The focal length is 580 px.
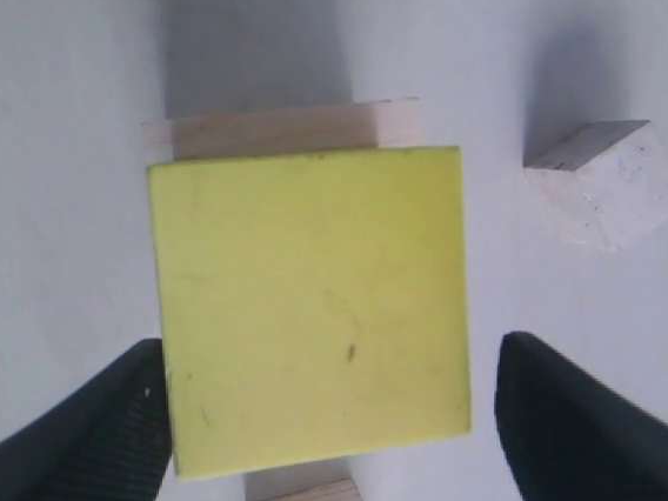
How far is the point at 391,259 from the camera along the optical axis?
11.4 centimetres

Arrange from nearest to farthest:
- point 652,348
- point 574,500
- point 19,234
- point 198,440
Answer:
point 574,500
point 198,440
point 19,234
point 652,348

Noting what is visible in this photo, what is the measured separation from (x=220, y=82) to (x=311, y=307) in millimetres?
151

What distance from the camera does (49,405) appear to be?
9.61 inches

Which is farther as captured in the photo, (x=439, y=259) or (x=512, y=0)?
(x=512, y=0)

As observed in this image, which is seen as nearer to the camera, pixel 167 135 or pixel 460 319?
pixel 460 319

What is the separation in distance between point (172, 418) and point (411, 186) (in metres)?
0.063

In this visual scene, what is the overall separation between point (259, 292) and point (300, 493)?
0.625 feet

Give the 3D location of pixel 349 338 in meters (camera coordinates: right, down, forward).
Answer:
(0.003, 0.017, 0.114)

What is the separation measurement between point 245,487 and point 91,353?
9.0 cm

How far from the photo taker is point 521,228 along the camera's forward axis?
27.1cm

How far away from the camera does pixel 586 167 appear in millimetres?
229

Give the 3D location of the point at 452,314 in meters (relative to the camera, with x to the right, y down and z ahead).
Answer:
(0.024, 0.013, 0.118)

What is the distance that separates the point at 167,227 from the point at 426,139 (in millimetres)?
172

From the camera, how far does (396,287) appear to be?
11.5cm

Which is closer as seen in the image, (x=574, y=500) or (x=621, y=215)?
(x=574, y=500)

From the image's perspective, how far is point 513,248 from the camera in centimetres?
27.2

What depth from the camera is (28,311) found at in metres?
0.236

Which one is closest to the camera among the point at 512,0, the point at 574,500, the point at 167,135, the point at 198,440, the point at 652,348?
the point at 574,500

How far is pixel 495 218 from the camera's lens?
26.8 cm

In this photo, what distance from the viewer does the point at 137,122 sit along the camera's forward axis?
231mm

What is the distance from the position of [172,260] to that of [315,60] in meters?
0.158

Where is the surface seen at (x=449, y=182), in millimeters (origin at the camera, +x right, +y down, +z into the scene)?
(23, -13, 114)
